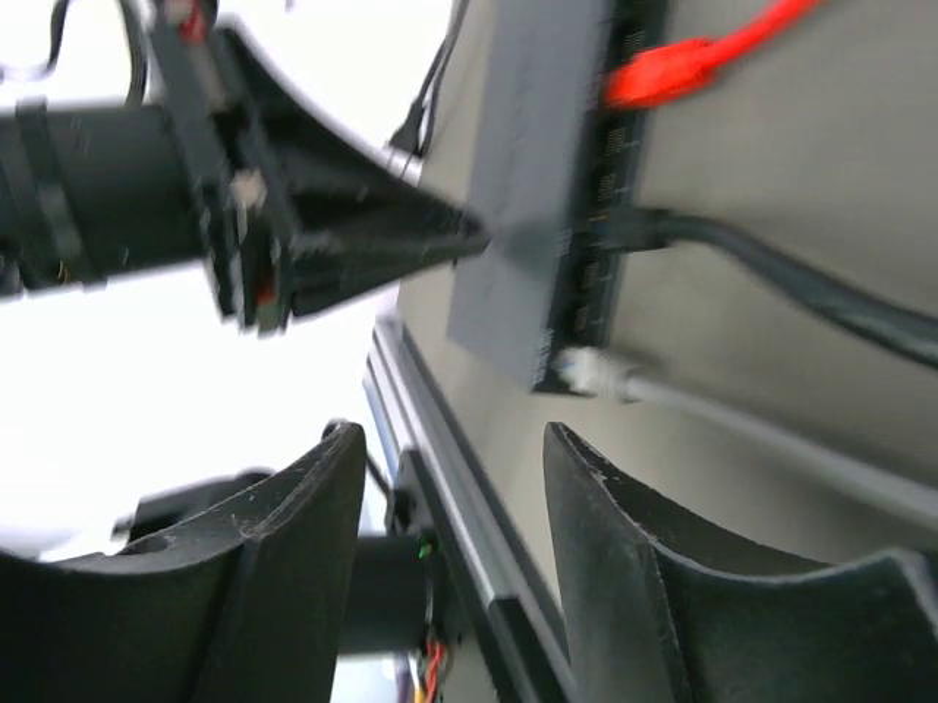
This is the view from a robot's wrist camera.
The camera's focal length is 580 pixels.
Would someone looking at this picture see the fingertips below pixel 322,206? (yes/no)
Yes
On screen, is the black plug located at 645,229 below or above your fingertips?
Above
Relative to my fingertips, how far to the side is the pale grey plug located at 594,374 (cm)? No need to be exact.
Right by 4 centimetres
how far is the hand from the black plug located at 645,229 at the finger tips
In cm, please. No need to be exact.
Roughly 8 centimetres
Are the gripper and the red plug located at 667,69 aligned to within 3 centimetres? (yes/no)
No
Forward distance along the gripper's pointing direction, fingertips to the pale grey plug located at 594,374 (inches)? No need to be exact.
Roughly 1 inch
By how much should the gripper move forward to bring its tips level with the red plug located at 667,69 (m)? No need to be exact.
Roughly 0.08 metres
